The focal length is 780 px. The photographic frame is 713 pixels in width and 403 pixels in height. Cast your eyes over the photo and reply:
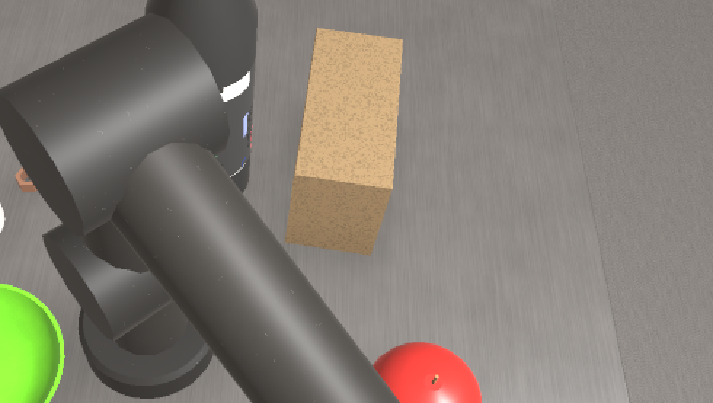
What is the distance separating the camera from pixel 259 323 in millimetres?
353

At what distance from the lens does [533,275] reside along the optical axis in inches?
26.10

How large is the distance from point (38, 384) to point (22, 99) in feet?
0.958

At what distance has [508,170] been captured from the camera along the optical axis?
0.721 metres

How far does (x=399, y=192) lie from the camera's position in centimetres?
69.0

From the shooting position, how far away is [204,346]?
1.796ft

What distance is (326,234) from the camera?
0.629m

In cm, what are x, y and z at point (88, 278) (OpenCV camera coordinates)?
(-15.0, 4.3, 42.1)

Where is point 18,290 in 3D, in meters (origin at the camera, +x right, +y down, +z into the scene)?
(-0.249, 0.065, 0.549)

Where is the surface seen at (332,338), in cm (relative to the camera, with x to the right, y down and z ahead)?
(-1.2, 6.5, 36.9)

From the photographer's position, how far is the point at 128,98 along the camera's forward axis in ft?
1.101

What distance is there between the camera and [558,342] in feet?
2.072

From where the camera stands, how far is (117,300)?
1.412 feet
